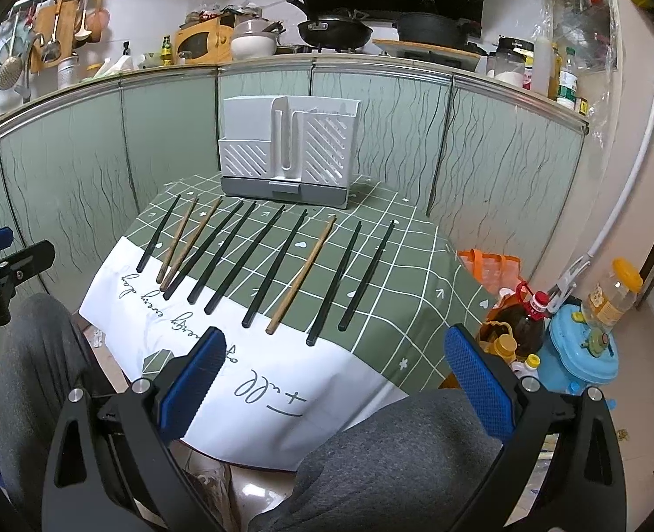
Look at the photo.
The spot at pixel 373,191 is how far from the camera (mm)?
Roughly 540 millimetres.
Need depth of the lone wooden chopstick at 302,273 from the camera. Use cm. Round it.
It's about 31 centimetres away.
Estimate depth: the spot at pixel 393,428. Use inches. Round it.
It's roughly 7 inches from the lens.
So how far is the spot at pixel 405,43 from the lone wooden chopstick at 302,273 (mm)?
I'd say 913 millimetres.
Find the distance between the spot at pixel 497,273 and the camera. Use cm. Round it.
About 69 centimetres from the camera.
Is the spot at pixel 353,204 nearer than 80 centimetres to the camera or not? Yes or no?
Yes.
